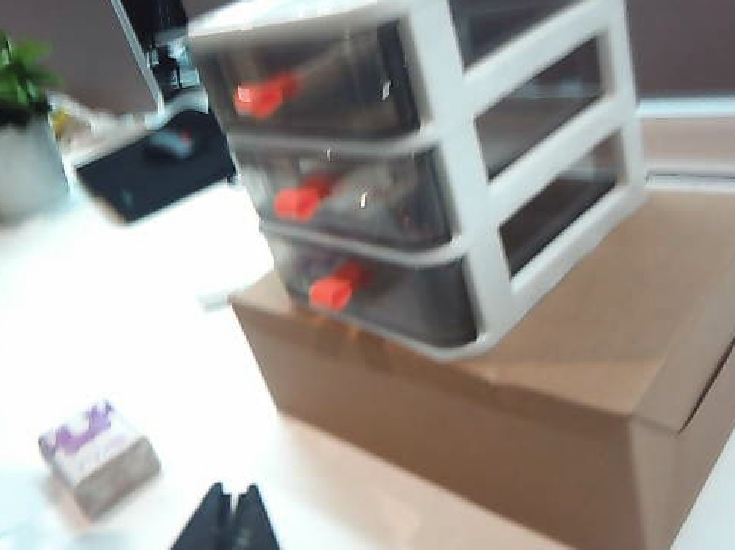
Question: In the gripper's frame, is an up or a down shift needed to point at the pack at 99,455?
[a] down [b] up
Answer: a

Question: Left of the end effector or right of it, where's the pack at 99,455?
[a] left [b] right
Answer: a

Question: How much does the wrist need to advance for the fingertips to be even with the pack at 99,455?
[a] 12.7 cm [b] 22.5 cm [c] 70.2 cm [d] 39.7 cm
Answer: b

